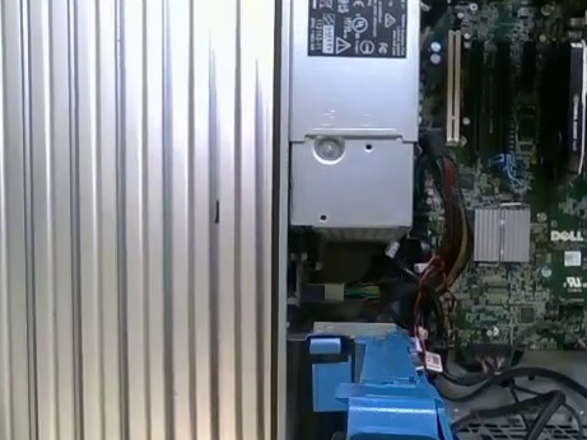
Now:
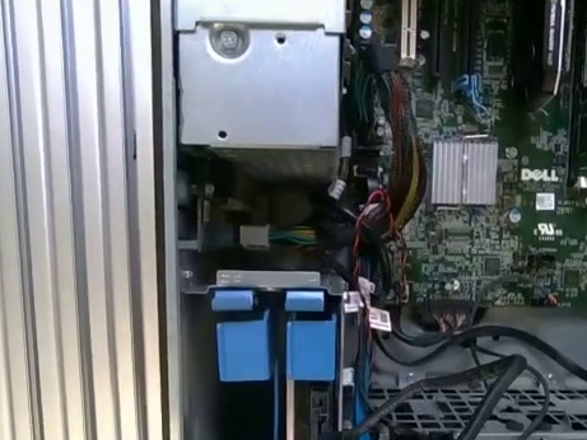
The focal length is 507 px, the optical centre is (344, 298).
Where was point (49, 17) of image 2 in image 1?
[153, 109]
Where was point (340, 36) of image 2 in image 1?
[414, 143]
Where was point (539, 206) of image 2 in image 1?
[567, 262]
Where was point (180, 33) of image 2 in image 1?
[293, 143]
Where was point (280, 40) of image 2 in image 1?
[368, 147]
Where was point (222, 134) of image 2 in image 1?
[323, 217]
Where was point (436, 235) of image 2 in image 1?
[477, 288]
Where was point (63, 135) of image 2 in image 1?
[160, 204]
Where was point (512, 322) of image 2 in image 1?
[546, 364]
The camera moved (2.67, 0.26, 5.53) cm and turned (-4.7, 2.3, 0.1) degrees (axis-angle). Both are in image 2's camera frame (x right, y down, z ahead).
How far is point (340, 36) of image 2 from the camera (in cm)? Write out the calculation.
Same point in image 1: (414, 143)
Lens distortion: small
Without the rotation = (414, 143) rotated by (4.7, -2.3, -0.1) degrees = (395, 97)
Parallax in y = 97 - 36 = 61 px
Pixels from centre = 97 - 298 = -201 px
Depth = (focal length * move down - pixels from centre * move ahead) / parallax = (507 * 0.26 - (-201) * 5.53) / 61 = (131.82 - (-1111.53)) / 61 = 1243.35 / 61 = 20.4 cm
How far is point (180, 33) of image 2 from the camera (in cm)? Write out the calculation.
Same point in image 1: (293, 143)
Lens distortion: small
Without the rotation = (293, 143) rotated by (4.7, -2.3, -0.1) degrees = (270, 95)
Parallax in x = 270 - 180 = 90 px
Pixels from centre = 270 - 344 = -74 px
Depth = (focal length * move right - pixels from centre * move ahead) / parallax = (507 * 2.67 - (-74) * 5.53) / 90 = (1353.69 - (-409.22)) / 90 = 1762.91 / 90 = 19.6 cm
